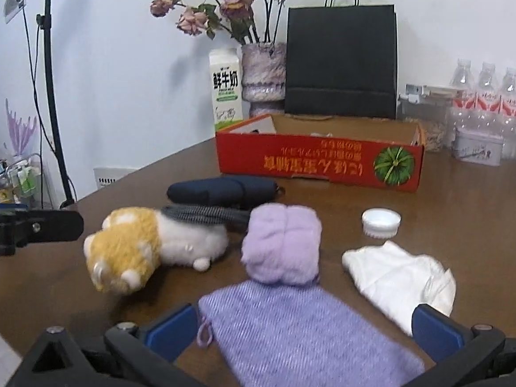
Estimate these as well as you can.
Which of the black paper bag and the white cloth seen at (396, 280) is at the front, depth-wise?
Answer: The white cloth
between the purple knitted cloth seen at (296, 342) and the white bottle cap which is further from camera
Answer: The white bottle cap
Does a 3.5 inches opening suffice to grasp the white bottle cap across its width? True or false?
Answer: True
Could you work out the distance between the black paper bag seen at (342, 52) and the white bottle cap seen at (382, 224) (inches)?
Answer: About 19.2 inches
